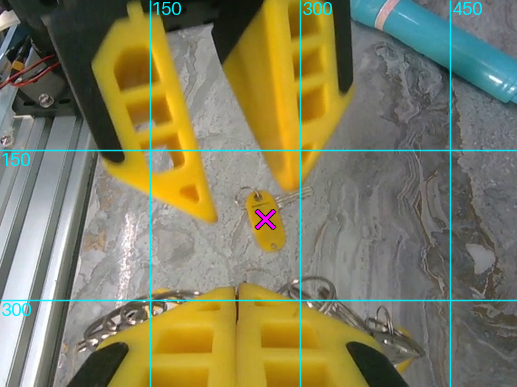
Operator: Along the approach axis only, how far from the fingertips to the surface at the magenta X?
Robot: ~15.6 cm
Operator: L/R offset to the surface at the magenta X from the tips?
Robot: right 2.4 cm
